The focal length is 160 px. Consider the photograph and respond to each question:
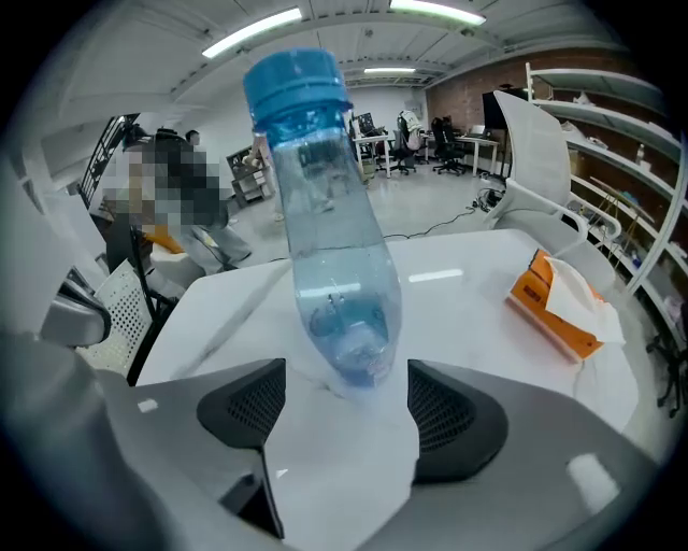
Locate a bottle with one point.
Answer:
(329,236)

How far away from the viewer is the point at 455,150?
2266 millimetres

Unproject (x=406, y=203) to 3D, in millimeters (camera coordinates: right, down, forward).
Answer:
(677, -832, 1603)

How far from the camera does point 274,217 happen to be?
2.087 meters

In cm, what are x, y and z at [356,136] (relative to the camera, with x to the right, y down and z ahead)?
(20.1, -244.4, 221.0)

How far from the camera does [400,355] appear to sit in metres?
0.181

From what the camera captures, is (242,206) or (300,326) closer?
(300,326)

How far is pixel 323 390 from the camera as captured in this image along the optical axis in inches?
6.58

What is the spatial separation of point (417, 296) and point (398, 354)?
0.097m

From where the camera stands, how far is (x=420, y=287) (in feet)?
0.810

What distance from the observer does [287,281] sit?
319mm

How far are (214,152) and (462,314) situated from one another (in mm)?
5039

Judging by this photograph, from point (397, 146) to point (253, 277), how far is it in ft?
10.960

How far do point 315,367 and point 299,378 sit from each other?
0.080ft

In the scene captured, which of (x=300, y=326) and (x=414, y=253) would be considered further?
(x=414, y=253)

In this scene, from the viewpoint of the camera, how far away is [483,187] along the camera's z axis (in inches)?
70.38

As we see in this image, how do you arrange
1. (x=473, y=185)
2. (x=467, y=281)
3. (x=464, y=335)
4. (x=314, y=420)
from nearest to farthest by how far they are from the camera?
(x=314, y=420) → (x=464, y=335) → (x=467, y=281) → (x=473, y=185)

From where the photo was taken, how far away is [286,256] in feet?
4.112
